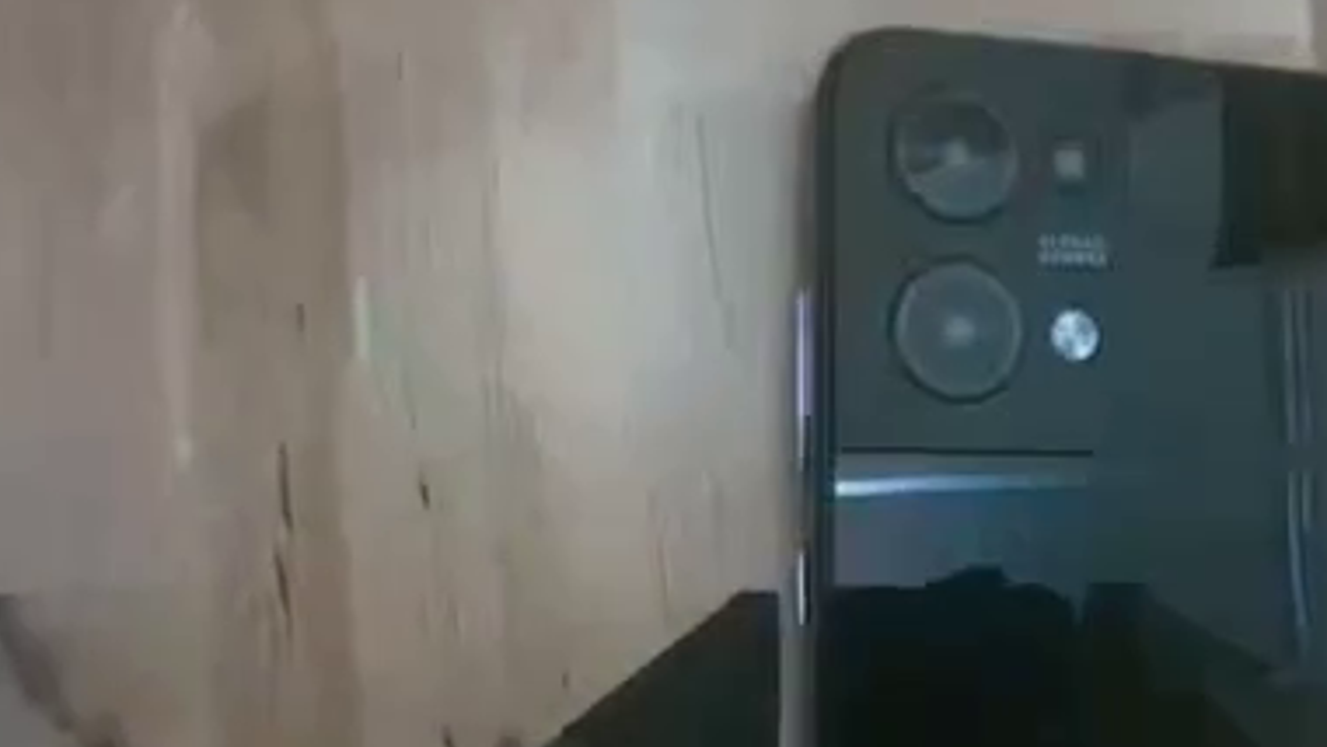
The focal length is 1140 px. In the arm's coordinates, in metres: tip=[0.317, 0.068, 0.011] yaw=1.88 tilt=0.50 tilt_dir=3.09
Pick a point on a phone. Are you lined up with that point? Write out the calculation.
Phone: pixel (1105, 312)
Going straight down, the gripper lands at: (891, 620)
Error right in the picture ≈ 0.025 m
Error up in the picture ≈ 0.035 m
Picture right, in the arm's axes = (cos(yaw), sin(yaw)) = (cos(1.88), sin(1.88)) = (-0.304, 0.953)
Picture up, in the arm's axes = (-sin(yaw), cos(yaw)) = (-0.953, -0.304)
Move = error right × picture right + error up × picture up = 0.025 × (-0.304, 0.953) + 0.035 × (-0.953, -0.304) = (-0.041, 0.013) m
New position = tip + move = (0.317, 0.068) + (-0.041, 0.013) = (0.276, 0.081) m
Length of the move = √((-0.041)² + 0.013²) = 0.043 m
Lined up (within 0.02 m)? 0.043 ≥ 0.02, so no
